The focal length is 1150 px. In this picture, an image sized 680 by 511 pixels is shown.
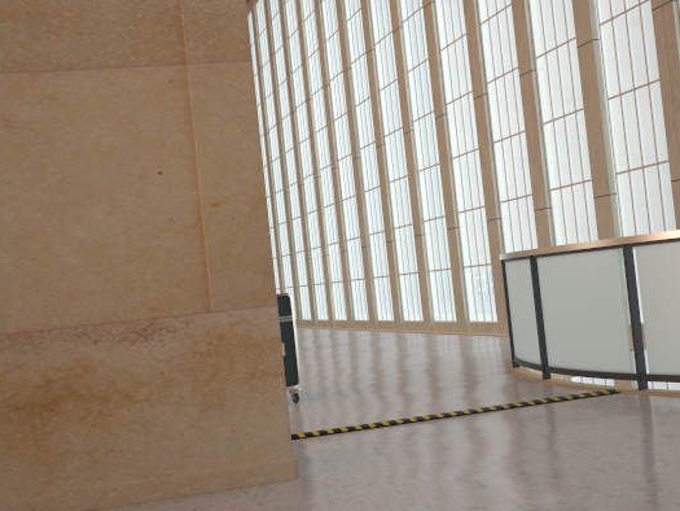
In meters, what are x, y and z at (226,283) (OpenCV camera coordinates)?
(-0.94, 0.23, 9.52)

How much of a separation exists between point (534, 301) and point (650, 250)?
290 cm

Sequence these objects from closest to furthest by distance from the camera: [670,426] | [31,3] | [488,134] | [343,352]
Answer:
[31,3] → [670,426] → [343,352] → [488,134]

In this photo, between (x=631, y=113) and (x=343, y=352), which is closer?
(x=631, y=113)

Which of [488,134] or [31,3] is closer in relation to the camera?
[31,3]

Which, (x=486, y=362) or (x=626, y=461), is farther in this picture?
(x=486, y=362)

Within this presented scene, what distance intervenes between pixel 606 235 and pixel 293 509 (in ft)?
61.8

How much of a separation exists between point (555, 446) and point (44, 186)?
476cm

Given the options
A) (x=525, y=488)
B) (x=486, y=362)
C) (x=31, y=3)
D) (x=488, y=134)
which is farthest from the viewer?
(x=488, y=134)

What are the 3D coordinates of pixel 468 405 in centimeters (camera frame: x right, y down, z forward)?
(151, 176, 1348)

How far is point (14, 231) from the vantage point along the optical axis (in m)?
9.14

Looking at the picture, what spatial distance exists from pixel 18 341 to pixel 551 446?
4493mm

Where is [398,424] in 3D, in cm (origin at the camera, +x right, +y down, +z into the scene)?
(63, 182, 1237)

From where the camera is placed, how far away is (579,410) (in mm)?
11937

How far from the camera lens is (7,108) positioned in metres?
9.18

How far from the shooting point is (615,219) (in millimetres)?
25516

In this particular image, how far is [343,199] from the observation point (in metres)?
47.7

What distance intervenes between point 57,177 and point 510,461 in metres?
4.32

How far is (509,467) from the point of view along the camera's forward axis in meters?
8.99

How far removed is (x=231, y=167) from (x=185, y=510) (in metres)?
2.80

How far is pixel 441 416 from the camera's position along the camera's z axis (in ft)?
41.0

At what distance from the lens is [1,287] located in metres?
9.10

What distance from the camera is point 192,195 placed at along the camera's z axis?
375 inches
